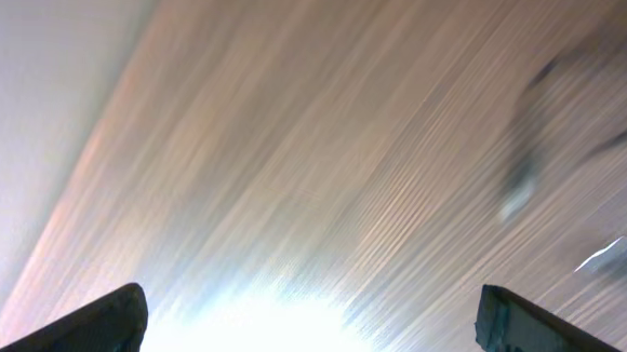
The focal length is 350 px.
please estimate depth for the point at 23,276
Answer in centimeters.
It's 51.5 centimeters away.
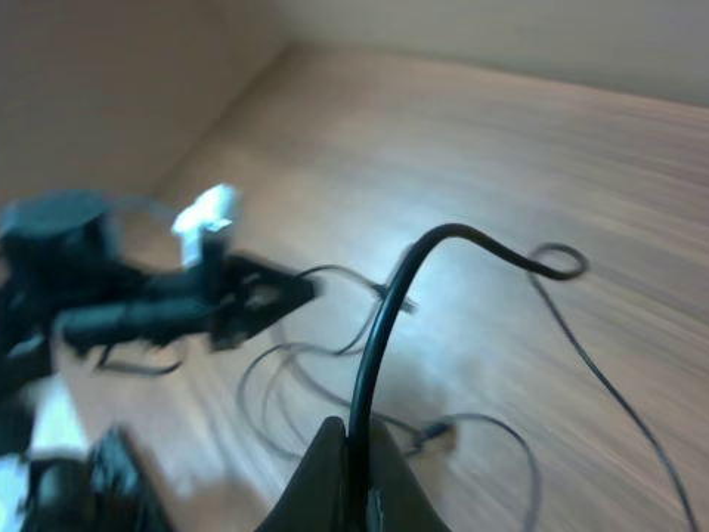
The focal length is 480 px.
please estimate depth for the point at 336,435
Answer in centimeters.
It's 8.2 centimeters away.
